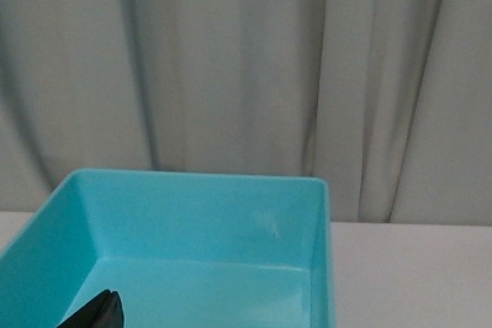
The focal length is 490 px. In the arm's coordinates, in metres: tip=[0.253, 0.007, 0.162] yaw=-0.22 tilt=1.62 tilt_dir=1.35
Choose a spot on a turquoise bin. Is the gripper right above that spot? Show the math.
Turquoise bin: at (326, 257)
Where the gripper would land: below the image
Offset right in the image ~ 0.035 m
Offset up in the image ~ 0.205 m
Image right, in the arm's axes = (cos(yaw), sin(yaw)) = (cos(-0.22), sin(-0.22)) = (0.976, -0.218)
Image up, in the arm's axes = (-sin(yaw), cos(yaw)) = (0.218, 0.976)
Move = offset right * image right + offset up * image up = 0.035 * (0.976, -0.218) + 0.205 * (0.218, 0.976) = (0.079, 0.192) m
Goal = tip + move = (0.253, 0.007) + (0.079, 0.192) = (0.332, 0.199) m
Distance to move = sqrt(0.079**2 + 0.192**2) = 0.208 m
Lined up (within 0.02 m)? 0.208 >= 0.02, so no
